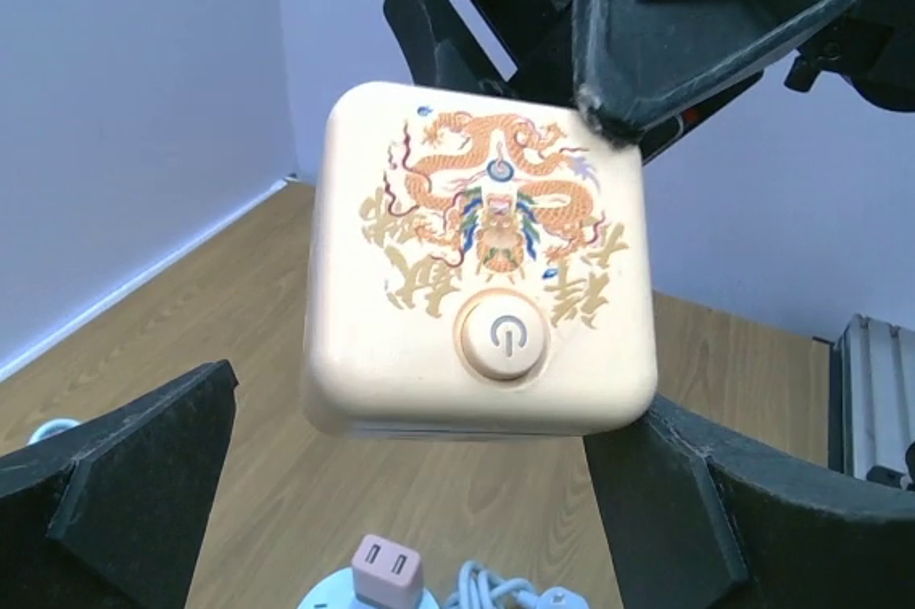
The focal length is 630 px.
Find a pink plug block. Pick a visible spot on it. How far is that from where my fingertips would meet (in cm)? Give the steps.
Where the fingertips would meet: pixel (404, 374), depth ~ 14.9 cm
Pink plug block: pixel (387, 569), depth ~ 38.0 cm
Ahead = object depth - fingertip depth = 38.0 - 14.9 = 23.1 cm
Right of the fingertips ~ -2.0 cm
Down from the fingertips ~ 14.4 cm
Total distance = sqrt(ahead**2 + right**2 + down**2) = sqrt(23.1**2 + (-2.0)**2 + 14.4**2) = 27.3 cm
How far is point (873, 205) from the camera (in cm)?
62.0
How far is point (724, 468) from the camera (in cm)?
8.2
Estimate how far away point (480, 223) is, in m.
0.10
